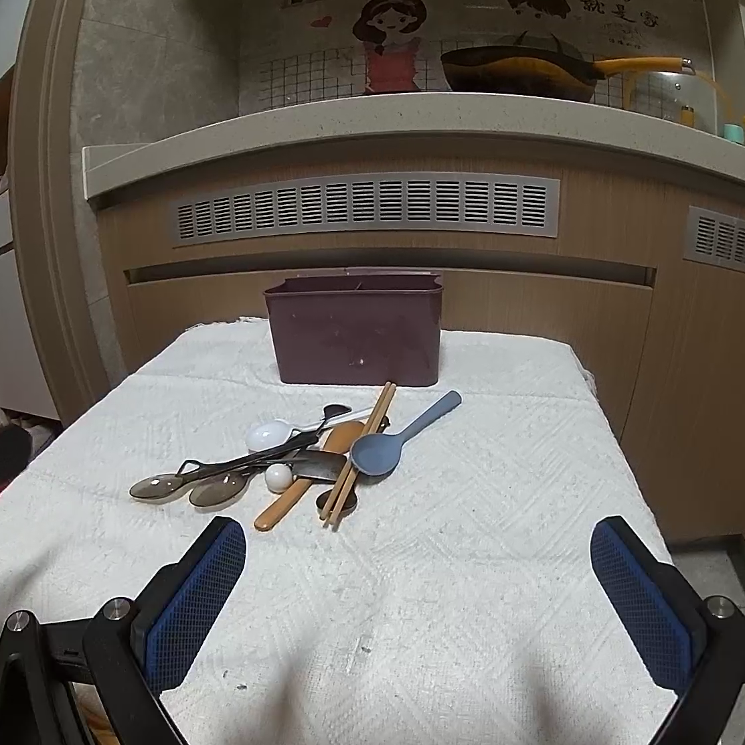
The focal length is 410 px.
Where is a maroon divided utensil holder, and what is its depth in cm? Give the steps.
Position in the image: (357, 336)
Endpoints: (271, 330), (439, 330)
Size in the image = 439 - 271 = 168 px
Actual size ≈ 17.9 cm
Depth = focal length · actual size / size in the image = 410 · 17.9 / 168 = 43.7 cm
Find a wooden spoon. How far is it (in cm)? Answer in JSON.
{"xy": [300, 493], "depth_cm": 29.3}
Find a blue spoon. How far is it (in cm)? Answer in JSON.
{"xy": [384, 450], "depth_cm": 32.9}
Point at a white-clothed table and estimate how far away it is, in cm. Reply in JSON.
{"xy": [454, 580], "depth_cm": 22.8}
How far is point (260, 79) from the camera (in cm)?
86.7
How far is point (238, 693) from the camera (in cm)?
15.5
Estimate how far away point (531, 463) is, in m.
0.326
